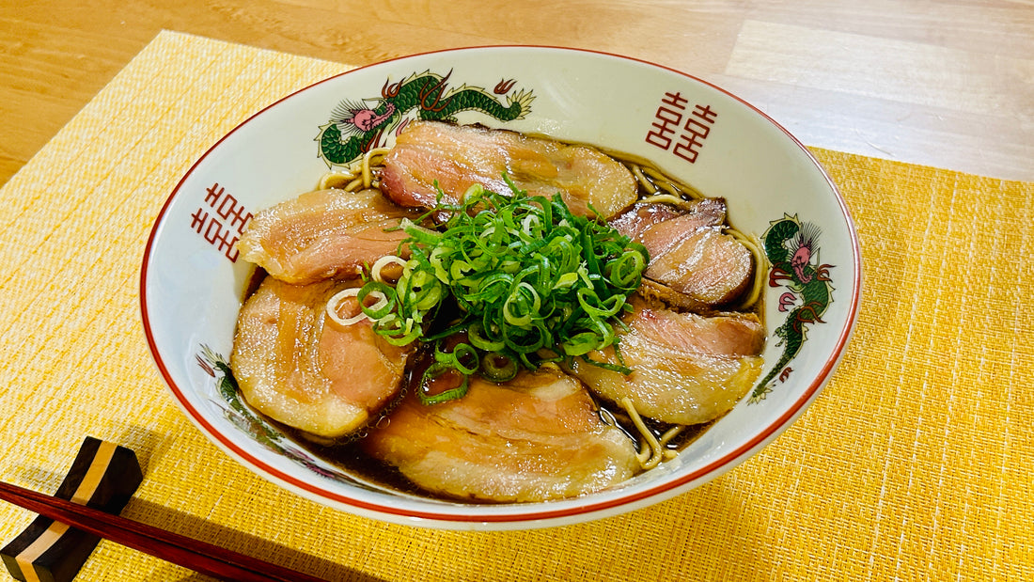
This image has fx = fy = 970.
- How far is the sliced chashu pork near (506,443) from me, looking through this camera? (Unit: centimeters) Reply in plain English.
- In this image, the depth of the sliced chashu pork near (506,443) is roughly 26.0 centimeters.
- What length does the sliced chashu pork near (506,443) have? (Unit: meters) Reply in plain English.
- The estimated length of the sliced chashu pork near (506,443) is 0.072 meters.
